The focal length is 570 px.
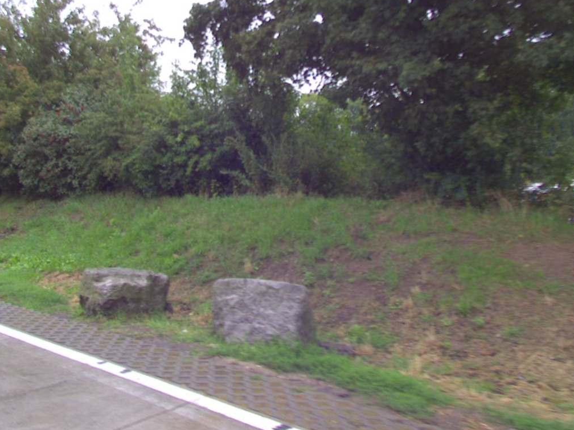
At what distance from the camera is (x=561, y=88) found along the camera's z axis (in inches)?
370

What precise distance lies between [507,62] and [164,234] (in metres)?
6.41

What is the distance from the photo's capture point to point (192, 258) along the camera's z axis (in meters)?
9.33

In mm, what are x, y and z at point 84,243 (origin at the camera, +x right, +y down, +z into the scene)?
(-4171, 574, 11428)

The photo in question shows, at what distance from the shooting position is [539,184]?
8556 millimetres

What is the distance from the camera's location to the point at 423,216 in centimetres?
855

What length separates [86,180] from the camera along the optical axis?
1439 centimetres

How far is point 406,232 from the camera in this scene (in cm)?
823

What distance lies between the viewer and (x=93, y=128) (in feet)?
44.8

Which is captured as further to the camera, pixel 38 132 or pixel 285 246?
pixel 38 132

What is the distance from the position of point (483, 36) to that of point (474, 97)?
83cm

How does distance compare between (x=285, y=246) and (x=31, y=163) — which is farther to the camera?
(x=31, y=163)

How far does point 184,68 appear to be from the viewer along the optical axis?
14918 millimetres

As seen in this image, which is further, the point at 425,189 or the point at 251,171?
the point at 251,171

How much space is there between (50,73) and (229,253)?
10.6 meters

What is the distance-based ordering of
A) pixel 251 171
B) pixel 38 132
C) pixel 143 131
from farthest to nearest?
pixel 38 132 → pixel 143 131 → pixel 251 171

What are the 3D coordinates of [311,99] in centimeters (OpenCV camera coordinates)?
(64, -299, 1503)

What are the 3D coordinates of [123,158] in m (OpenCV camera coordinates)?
(-3.75, -1.25, 12.67)

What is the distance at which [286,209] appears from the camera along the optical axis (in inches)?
394

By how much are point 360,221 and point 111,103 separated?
26.5 ft

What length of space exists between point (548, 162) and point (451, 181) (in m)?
2.00

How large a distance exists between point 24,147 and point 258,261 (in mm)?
8870

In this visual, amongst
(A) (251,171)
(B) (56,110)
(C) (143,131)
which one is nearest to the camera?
(A) (251,171)
